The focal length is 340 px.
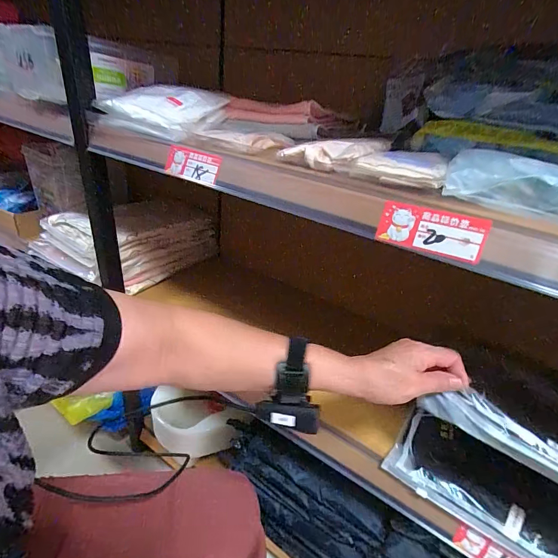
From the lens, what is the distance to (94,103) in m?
0.512

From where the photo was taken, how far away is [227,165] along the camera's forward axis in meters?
0.418

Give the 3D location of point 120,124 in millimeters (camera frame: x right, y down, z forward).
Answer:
(-236, -230, 506)

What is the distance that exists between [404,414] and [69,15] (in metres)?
0.783

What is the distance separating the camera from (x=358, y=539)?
0.537m

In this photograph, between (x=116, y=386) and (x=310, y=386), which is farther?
(x=310, y=386)

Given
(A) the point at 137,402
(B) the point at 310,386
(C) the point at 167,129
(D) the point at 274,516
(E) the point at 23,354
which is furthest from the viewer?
(A) the point at 137,402

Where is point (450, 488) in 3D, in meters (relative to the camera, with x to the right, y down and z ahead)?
(0.212, 0.259, 0.419)

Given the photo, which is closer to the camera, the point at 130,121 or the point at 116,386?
the point at 116,386

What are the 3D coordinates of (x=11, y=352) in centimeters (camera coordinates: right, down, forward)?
(-16.5, 4.6, 21.0)

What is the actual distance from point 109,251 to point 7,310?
0.525 meters

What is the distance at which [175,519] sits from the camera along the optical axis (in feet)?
1.361

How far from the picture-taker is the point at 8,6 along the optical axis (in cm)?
56.0

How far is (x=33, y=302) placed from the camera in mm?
219

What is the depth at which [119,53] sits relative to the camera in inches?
23.24

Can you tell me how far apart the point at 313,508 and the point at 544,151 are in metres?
0.611

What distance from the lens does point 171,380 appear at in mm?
343

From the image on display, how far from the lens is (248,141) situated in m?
0.421

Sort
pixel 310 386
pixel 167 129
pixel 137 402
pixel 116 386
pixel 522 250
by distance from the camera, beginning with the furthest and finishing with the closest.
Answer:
pixel 137 402
pixel 167 129
pixel 310 386
pixel 116 386
pixel 522 250

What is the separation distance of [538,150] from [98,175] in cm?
62.8

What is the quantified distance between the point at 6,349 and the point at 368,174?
12.94 inches

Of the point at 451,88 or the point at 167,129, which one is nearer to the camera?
the point at 451,88

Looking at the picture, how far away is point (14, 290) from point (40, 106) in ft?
1.893
